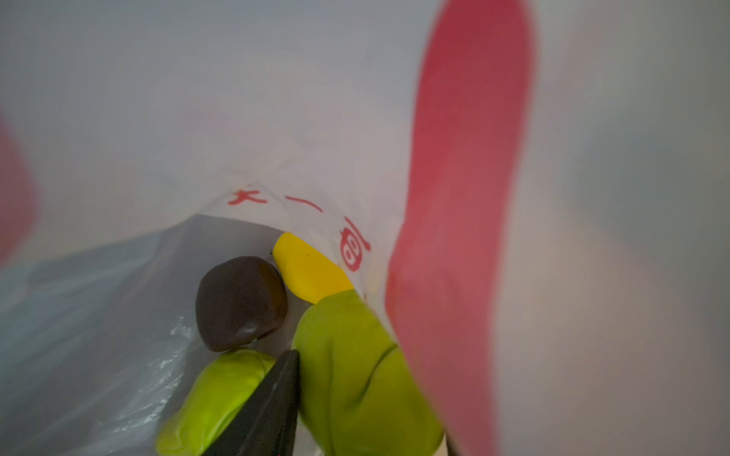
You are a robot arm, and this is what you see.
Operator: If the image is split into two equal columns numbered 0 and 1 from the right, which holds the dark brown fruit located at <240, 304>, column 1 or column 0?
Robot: column 1
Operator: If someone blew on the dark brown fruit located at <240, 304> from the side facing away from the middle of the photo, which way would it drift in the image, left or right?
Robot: right
